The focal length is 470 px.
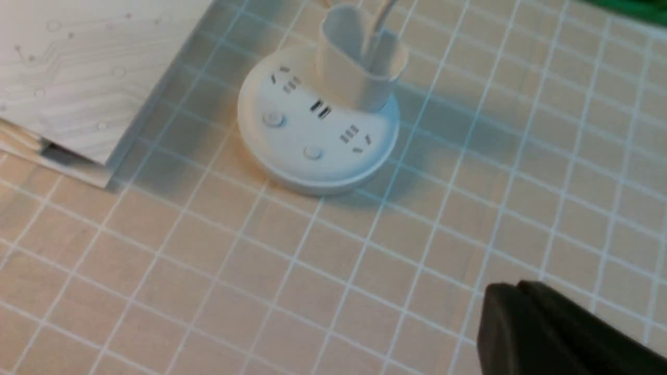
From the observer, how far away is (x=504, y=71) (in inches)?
18.21

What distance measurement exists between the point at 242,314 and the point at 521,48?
36.7 cm

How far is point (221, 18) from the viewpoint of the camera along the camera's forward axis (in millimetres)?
438

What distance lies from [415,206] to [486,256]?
0.07 meters

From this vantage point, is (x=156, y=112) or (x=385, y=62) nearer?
(x=385, y=62)

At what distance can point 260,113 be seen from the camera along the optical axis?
377 millimetres

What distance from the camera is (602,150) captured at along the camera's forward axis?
44.9cm

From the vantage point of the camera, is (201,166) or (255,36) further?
(255,36)

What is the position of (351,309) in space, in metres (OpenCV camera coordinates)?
(0.007, 0.089, 0.373)

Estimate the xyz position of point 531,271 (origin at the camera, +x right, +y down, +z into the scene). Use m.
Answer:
(0.159, 0.063, 0.401)

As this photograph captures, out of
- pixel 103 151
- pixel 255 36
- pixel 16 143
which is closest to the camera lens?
pixel 103 151

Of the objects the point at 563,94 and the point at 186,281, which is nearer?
the point at 186,281

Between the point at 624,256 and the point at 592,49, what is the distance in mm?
215

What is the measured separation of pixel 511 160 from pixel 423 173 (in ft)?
0.28

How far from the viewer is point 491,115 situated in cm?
44.4

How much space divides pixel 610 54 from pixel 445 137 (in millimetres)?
211

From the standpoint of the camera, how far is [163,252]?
36.7cm

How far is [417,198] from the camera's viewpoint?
0.41 m

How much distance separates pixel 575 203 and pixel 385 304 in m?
0.20

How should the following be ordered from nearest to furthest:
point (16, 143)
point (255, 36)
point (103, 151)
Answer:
point (103, 151) → point (16, 143) → point (255, 36)

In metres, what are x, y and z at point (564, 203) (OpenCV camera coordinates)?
(0.198, 0.007, 0.426)

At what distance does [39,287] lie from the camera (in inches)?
13.70

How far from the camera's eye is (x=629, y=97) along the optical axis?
0.47 metres
